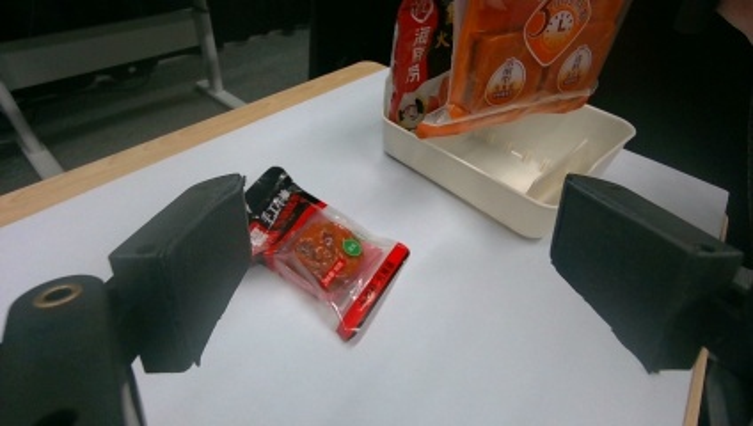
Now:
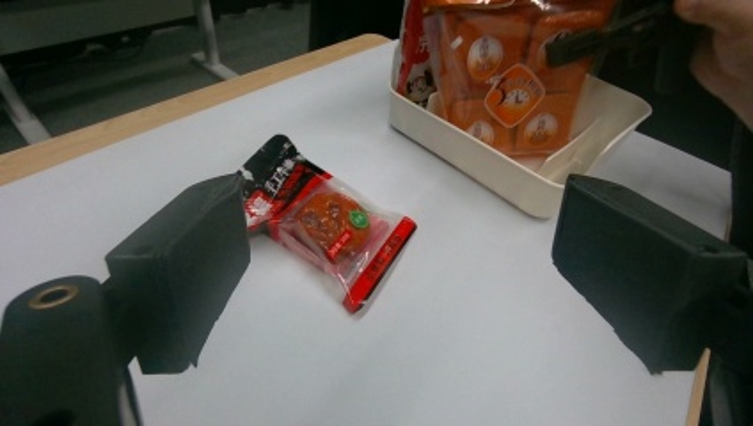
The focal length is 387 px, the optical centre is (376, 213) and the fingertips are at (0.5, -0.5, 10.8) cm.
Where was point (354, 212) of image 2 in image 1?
[347, 240]
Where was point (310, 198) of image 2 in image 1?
[305, 228]
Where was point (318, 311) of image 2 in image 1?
[313, 340]
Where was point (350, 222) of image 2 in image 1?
[344, 251]
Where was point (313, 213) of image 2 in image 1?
[308, 243]
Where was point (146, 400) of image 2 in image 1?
out of view
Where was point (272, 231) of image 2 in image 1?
[268, 261]
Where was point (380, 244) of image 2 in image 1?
[374, 270]
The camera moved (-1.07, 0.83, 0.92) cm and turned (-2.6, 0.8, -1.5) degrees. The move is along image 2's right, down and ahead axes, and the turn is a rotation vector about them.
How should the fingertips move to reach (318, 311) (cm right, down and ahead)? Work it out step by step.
In image 1: (313, 340)
Lens distortion: small
Without the rotation = (313, 340) rotated by (2.6, -0.8, 1.5) degrees = (305, 319)
Shift in x = 305 - 318 = -13 px
Pixels from centre = 305 - 376 = -71 px
Depth = (focal length * move right - pixels from centre * move ahead) / shift = (387 * (-1.07) - (-71) * 0.92) / (-13) = (-414.09 - (-65.32)) / (-13) = -348.77 / (-13) = 26.8 cm
Right of the camera = (x - centre x) * depth / focal length = (318 - 376) * 26.8 / 387 = -4.0 cm
Down from the camera = (y - centre y) * depth / focal length = (311 - 213) * 26.8 / 387 = 6.8 cm
From the fingertips = (right, down, depth) - fingertips = (-4.0, 6.8, 26.8) - (0.5, -0.5, 10.8) = (-4.5, 7.3, 16.0) cm
Is that point where the fingertips would close? no
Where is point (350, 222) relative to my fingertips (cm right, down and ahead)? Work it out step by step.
In image 1: (344, 251)
Lens distortion: small
Without the rotation = (344, 251) rotated by (2.6, -0.8, 1.5) degrees = (338, 232)
Shift in x = 338 - 350 = -12 px
Pixels from centre = 338 - 376 = -38 px
Depth = (focal length * move right - pixels from centre * move ahead) / shift = (387 * (-1.07) - (-38) * 0.92) / (-12) = (-414.09 - (-34.96)) / (-12) = -379.13 / (-12) = 31.6 cm
Right of the camera = (x - centre x) * depth / focal length = (350 - 376) * 31.6 / 387 = -2.1 cm
Down from the camera = (y - centre y) * depth / focal length = (222 - 213) * 31.6 / 387 = 0.7 cm
From the fingertips = (right, down, depth) - fingertips = (-2.1, 0.7, 31.6) - (0.5, -0.5, 10.8) = (-2.6, 1.2, 20.8) cm
Is that point where the fingertips would close? no
